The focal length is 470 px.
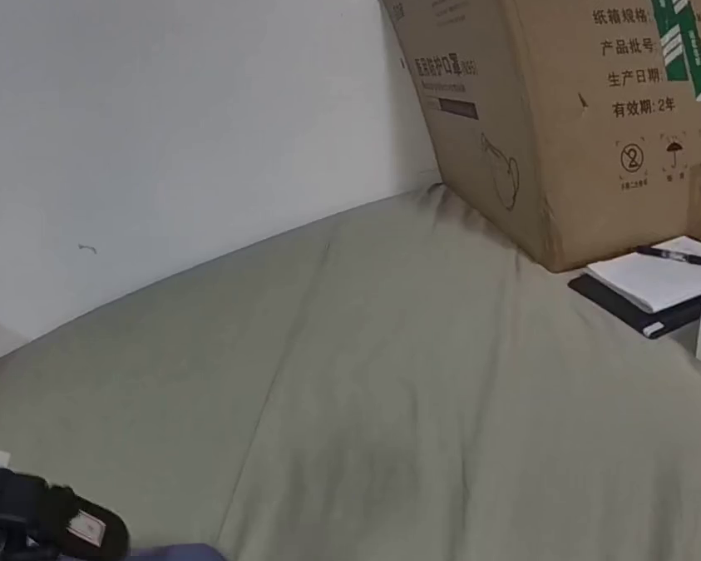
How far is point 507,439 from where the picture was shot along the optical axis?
0.40 m

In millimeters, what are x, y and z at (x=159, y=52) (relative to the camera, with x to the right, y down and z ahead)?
(-415, -559, 993)

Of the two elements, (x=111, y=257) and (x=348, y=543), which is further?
(x=111, y=257)

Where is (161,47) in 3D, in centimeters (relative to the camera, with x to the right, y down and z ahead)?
(-40.8, -57.1, 98.9)

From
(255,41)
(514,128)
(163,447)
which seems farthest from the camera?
(255,41)

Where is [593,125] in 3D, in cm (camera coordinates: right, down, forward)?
(31.6, -21.4, 56.2)

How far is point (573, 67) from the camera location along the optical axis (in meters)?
0.53

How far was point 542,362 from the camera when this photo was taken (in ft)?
1.56

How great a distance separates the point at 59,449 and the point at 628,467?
0.72m

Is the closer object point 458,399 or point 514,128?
point 458,399

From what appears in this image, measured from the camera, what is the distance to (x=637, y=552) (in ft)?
0.86

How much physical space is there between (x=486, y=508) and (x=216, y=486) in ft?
0.88

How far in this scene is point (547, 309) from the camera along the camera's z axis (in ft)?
1.84

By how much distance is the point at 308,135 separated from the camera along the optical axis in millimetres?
1123

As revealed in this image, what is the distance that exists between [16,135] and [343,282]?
0.93 metres

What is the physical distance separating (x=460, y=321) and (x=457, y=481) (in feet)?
0.83

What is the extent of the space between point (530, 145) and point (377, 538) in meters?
0.51

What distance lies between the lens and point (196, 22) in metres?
0.98

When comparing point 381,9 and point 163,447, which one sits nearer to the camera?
point 163,447

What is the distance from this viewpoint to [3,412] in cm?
78.3

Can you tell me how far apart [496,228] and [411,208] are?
256 mm

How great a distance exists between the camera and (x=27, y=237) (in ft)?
3.57

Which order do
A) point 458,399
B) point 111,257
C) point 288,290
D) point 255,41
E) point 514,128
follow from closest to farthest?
1. point 458,399
2. point 514,128
3. point 288,290
4. point 255,41
5. point 111,257
